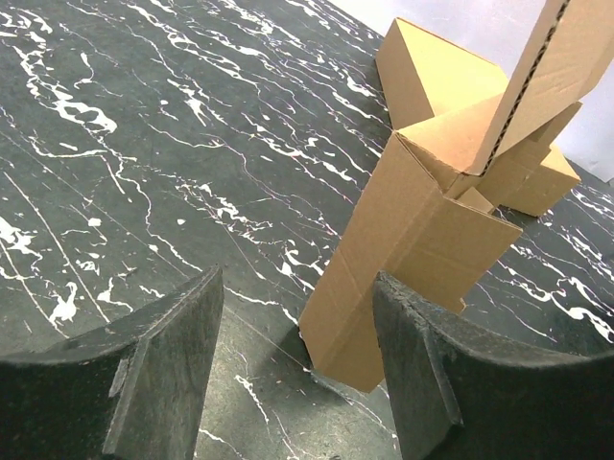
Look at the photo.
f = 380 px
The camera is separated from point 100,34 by 33.3 cm.
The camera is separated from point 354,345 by 17.6 cm.
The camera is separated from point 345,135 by 38.3 cm.
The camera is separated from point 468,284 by 14.4 cm.
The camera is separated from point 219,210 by 25.6 cm.
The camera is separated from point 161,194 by 24.7 cm.
